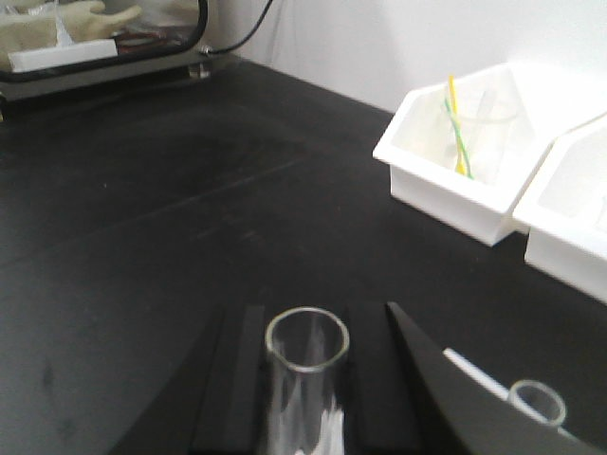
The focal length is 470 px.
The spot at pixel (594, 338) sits 39.0cm from the camera.
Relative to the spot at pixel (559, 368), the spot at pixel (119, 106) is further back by 48.7cm.
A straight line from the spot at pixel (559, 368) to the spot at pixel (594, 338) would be 5.3cm long.
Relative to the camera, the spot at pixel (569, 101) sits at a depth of 56.1cm.
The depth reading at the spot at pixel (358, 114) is 80.1cm.
